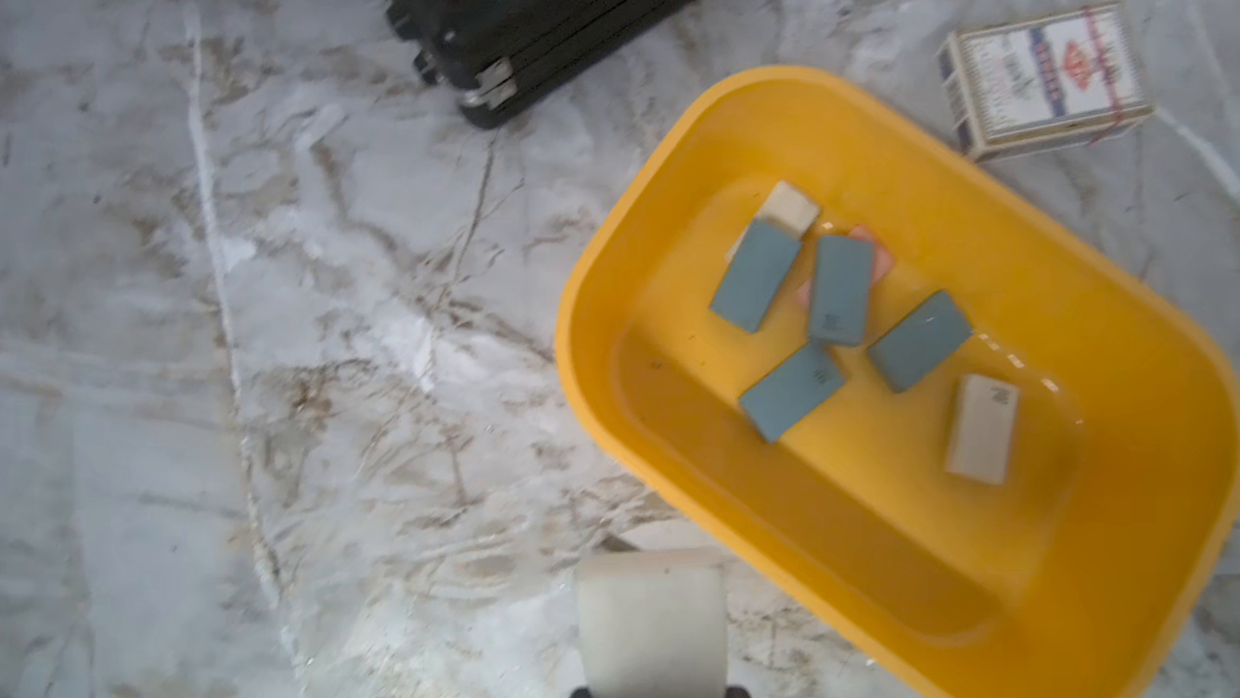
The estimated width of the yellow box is 16.2 centimeters.
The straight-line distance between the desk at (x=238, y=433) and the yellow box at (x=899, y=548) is 31.6 centimeters.
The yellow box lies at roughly 24.7 centimeters from the camera.
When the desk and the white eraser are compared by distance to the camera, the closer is the white eraser.
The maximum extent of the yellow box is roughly 24.1 centimeters.
